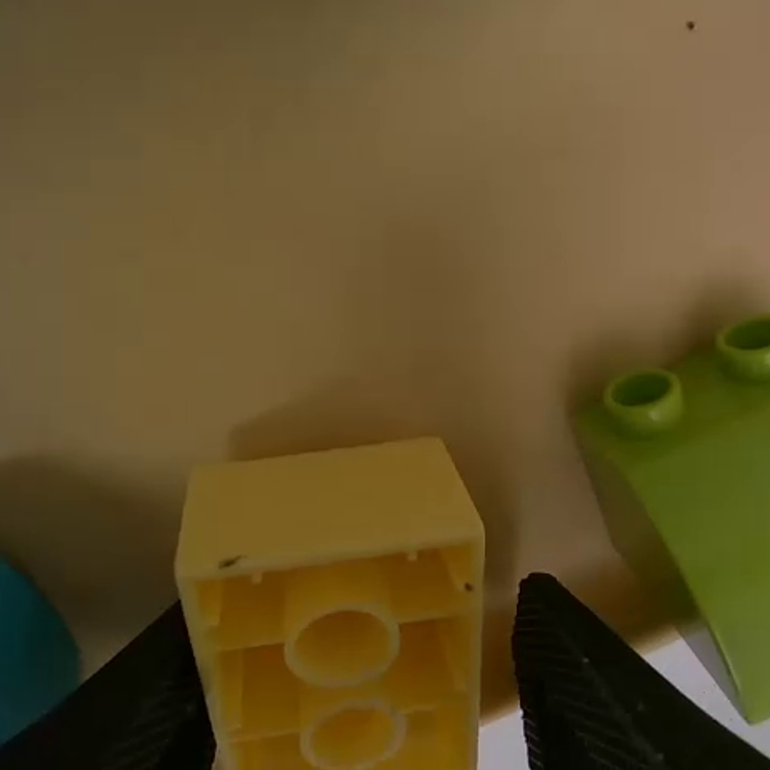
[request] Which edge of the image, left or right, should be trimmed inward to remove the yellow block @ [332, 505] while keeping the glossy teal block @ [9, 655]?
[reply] right
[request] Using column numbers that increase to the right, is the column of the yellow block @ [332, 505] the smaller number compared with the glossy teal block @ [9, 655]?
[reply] no
